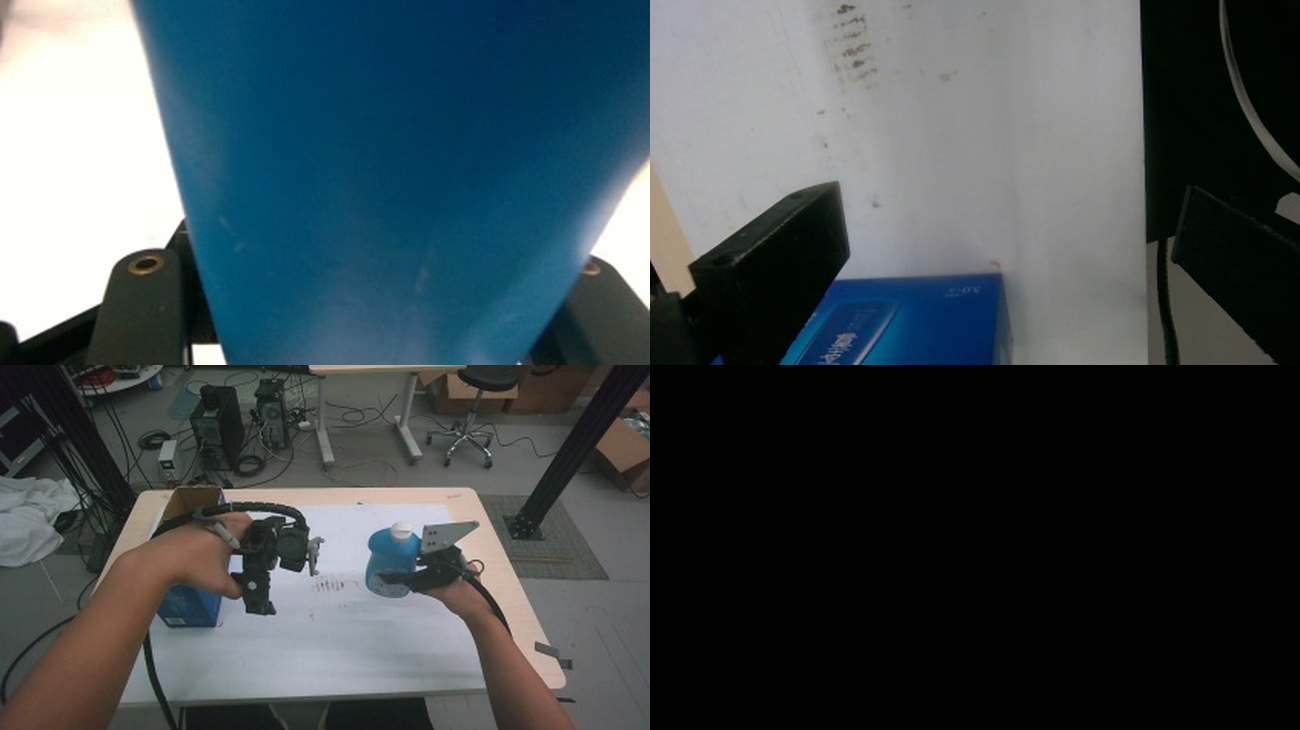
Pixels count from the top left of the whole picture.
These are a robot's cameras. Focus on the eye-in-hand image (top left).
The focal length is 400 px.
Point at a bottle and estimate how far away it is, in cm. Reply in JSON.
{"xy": [408, 118], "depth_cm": 3.9}
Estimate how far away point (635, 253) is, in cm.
27.8
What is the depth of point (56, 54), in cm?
35.3
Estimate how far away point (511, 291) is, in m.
0.057
